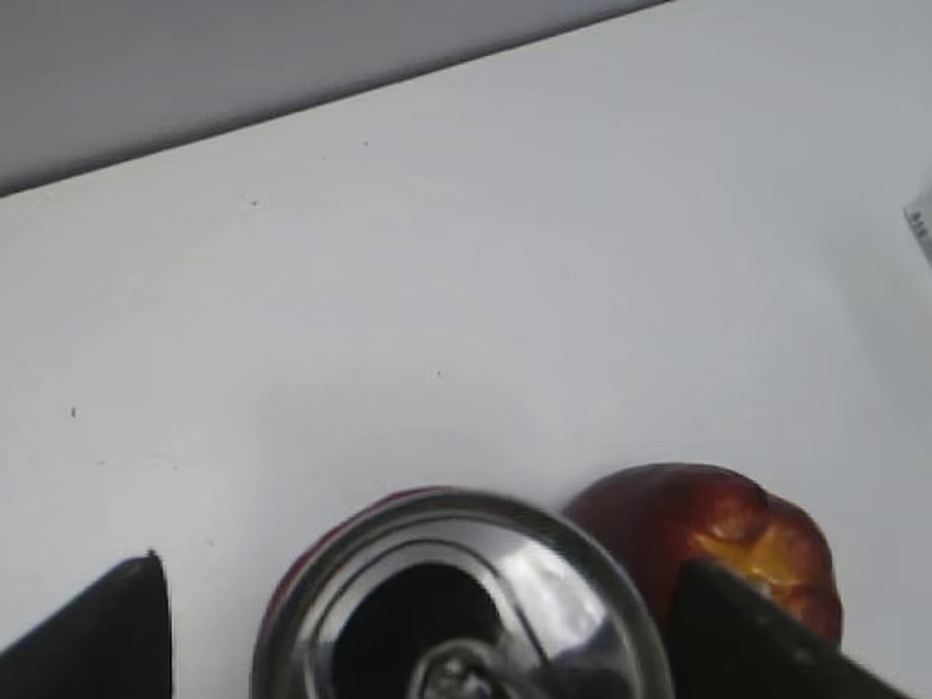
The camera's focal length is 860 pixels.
sideways offset the fruit vs gripper
(in millimeters)
59 mm to the right.
